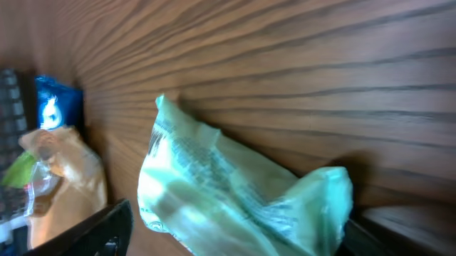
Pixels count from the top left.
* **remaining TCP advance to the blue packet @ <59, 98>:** 214 mm.
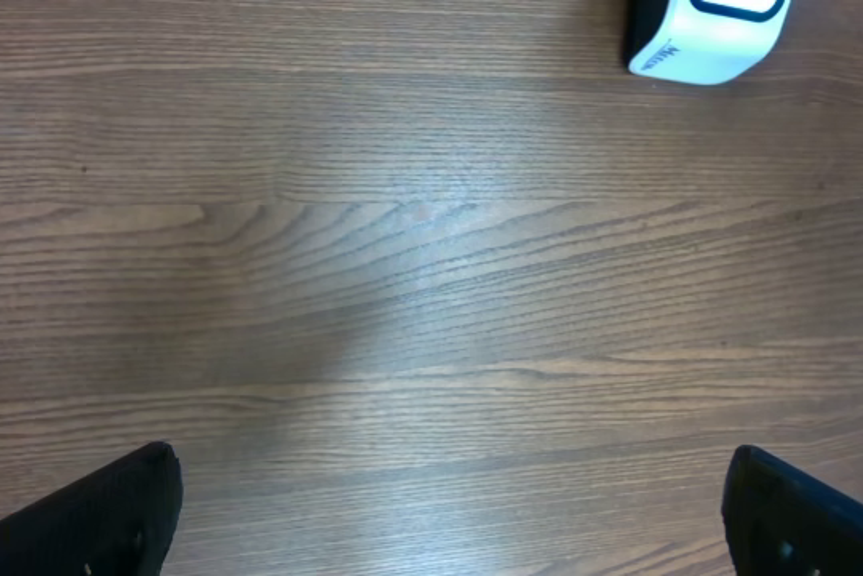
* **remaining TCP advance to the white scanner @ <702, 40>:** 314 mm.
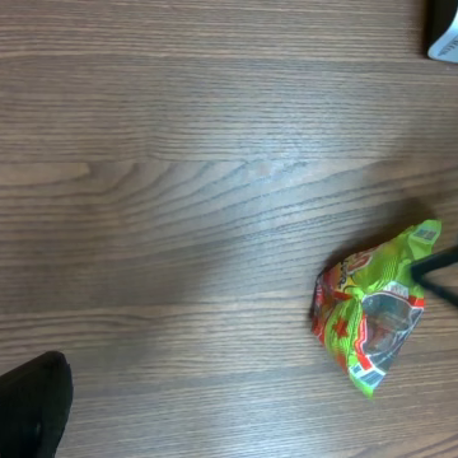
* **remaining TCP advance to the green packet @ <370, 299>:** 208 mm.
